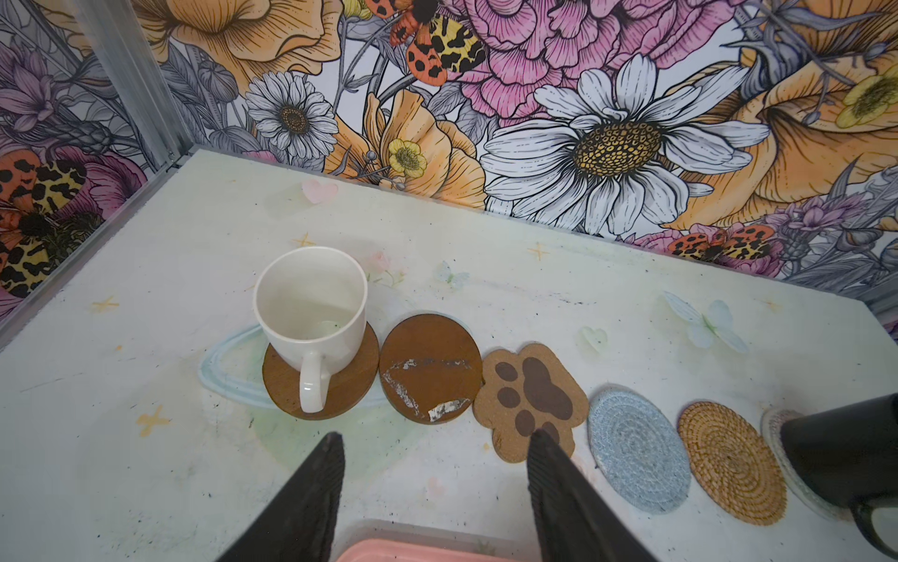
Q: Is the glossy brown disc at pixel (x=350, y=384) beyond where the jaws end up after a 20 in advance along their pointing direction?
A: No
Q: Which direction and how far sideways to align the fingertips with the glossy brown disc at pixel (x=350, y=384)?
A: Probably 8.2 cm left.
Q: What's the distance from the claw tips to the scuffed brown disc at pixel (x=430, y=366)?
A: 23.8 cm in a straight line.
